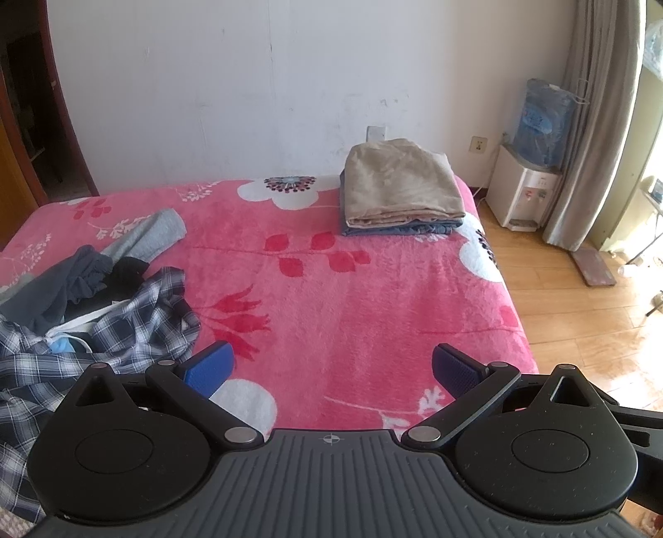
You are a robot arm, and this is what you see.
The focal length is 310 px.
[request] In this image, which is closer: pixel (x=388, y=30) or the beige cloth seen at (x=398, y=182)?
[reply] beige cloth seen at (x=398, y=182)
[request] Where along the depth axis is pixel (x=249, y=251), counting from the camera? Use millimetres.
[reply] 529
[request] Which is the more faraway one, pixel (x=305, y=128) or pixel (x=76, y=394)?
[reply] pixel (x=305, y=128)
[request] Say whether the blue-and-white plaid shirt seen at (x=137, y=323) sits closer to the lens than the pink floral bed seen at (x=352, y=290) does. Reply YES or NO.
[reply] YES
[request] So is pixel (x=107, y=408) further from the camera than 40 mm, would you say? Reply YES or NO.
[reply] YES
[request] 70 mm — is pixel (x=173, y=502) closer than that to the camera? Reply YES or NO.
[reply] YES
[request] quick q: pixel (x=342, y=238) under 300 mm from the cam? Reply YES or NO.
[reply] NO
